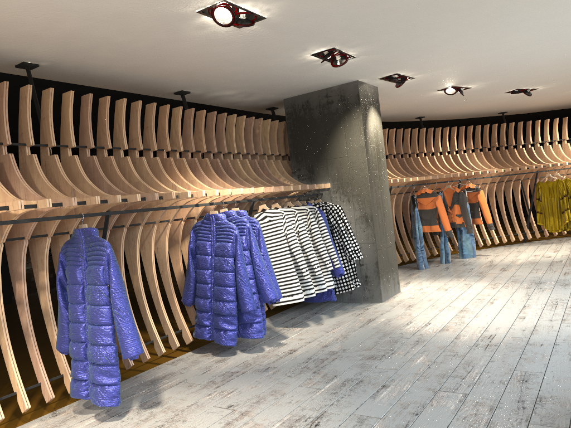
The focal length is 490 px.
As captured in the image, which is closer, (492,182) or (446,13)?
(446,13)

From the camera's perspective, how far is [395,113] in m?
9.03

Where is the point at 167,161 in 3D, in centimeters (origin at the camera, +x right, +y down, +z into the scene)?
(-123, -46, 516)

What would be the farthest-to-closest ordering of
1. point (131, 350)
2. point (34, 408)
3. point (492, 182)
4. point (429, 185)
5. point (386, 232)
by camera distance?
point (492, 182)
point (429, 185)
point (386, 232)
point (34, 408)
point (131, 350)

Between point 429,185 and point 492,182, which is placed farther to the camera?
point 492,182

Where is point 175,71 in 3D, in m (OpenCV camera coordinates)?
(-1.08, -1.33, 4.88)

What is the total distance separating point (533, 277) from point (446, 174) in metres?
3.14

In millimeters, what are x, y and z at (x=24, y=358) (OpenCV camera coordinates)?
(-2866, 1678, 5437)

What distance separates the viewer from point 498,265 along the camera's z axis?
7867 millimetres

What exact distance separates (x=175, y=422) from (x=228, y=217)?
1990 millimetres

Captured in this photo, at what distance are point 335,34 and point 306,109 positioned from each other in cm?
223

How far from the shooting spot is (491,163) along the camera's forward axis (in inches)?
398

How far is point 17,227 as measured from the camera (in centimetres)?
376

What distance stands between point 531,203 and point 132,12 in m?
8.98

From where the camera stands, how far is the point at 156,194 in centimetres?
397

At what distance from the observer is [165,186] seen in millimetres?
4705

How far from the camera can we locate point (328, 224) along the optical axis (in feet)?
19.9

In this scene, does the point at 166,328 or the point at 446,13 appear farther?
the point at 166,328

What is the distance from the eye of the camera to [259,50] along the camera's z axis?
454 centimetres

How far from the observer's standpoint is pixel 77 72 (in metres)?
4.59

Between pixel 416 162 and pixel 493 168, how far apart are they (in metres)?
1.63

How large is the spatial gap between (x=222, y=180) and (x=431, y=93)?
3.86 meters

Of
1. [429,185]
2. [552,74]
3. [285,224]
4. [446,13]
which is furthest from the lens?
[429,185]
